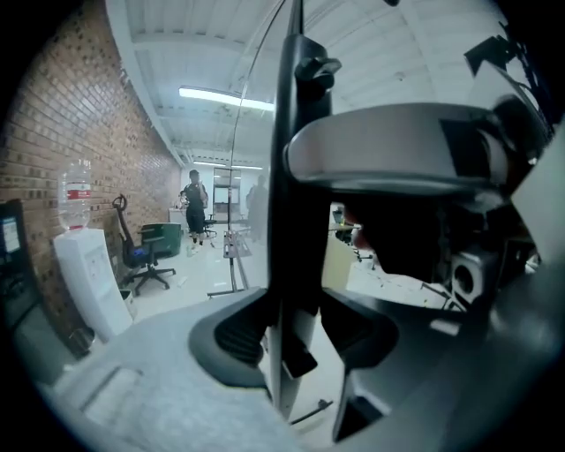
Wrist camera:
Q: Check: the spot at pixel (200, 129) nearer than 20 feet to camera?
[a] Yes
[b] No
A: a
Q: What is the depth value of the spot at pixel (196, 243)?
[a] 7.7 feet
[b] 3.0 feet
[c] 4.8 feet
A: a
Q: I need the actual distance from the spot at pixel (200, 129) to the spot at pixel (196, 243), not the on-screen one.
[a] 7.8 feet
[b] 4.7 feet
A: a
